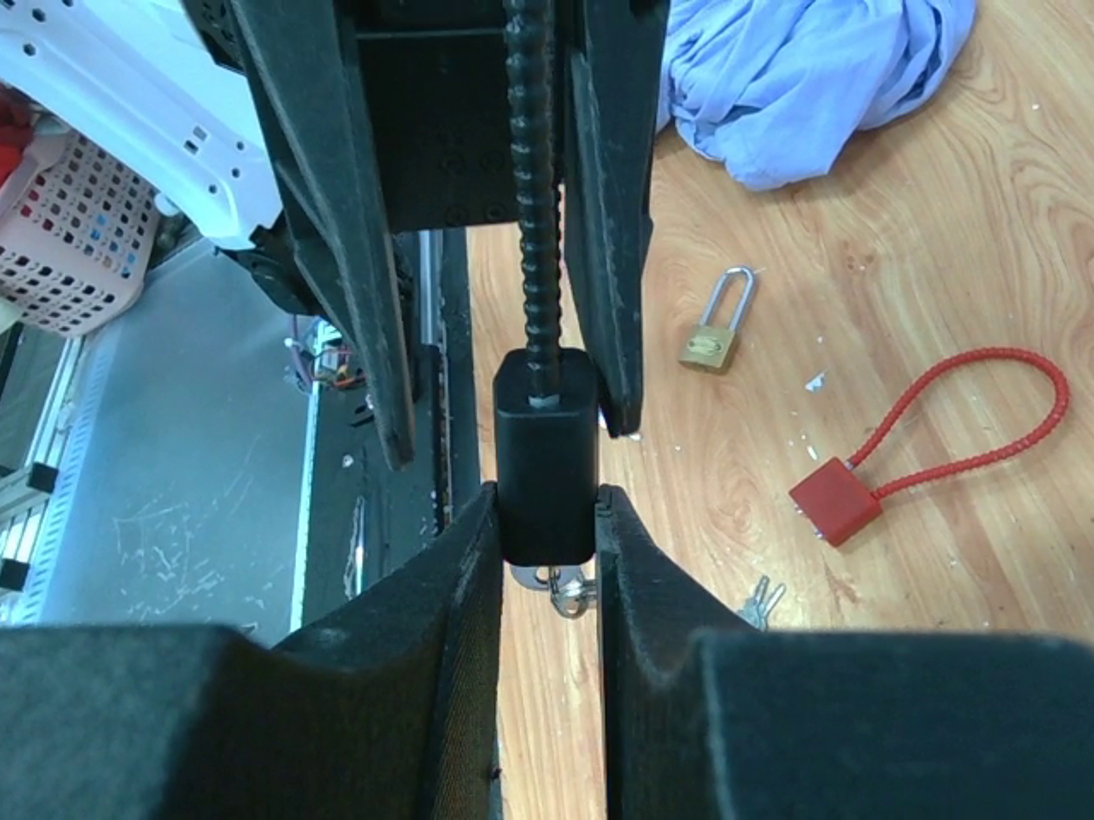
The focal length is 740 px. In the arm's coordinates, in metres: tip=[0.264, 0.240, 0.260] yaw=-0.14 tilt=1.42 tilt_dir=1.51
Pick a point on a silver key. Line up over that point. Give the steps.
Silver key: at (766, 597)
Spot straight below the gripper: (557, 502)
Gap right in the image ≈ -0.016 m, after correcting for the viewing angle (in raw pixels, the point is right of the landing spot)
Gap up in the image ≈ 0.048 m, after correcting for the viewing angle (in raw pixels, the point is below the landing spot)
Image right, in the arm's axes = (cos(yaw), sin(yaw)) = (cos(-0.14), sin(-0.14)) = (0.990, -0.140)
Image up, in the arm's axes = (-sin(yaw), cos(yaw)) = (0.140, 0.990)
Move = gap right × image right + gap up × image up = -0.016 × (0.990, -0.140) + 0.048 × (0.140, 0.990) = (-0.009, 0.050) m
Goal = tip + move = (0.264, 0.240) + (-0.009, 0.050) = (0.255, 0.290) m
Length of the move = √((-0.009)² + 0.050²) = 0.051 m
Already lined up (within 0.02 m)? 0.051 ≥ 0.02, so no
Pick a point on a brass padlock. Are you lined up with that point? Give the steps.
Brass padlock: at (711, 342)
Spot straight below the gripper: (557, 502)
Gap right in the image ≈ -0.027 m, after correcting for the viewing angle (in raw pixels, the point is right of the landing spot)
Gap up in the image ≈ 0.201 m
Image right, in the arm's axes = (cos(yaw), sin(yaw)) = (cos(-0.14), sin(-0.14)) = (0.990, -0.140)
Image up, in the arm's axes = (-sin(yaw), cos(yaw)) = (0.140, 0.990)
Move = gap right × image right + gap up × image up = -0.027 × (0.990, -0.140) + 0.201 × (0.140, 0.990) = (0.001, 0.203) m
Goal = tip + move = (0.264, 0.240) + (0.001, 0.203) = (0.265, 0.443) m
Length of the move = √(0.001² + 0.203²) = 0.203 m
Lined up (within 0.02 m)? 0.203 ≥ 0.02, so no
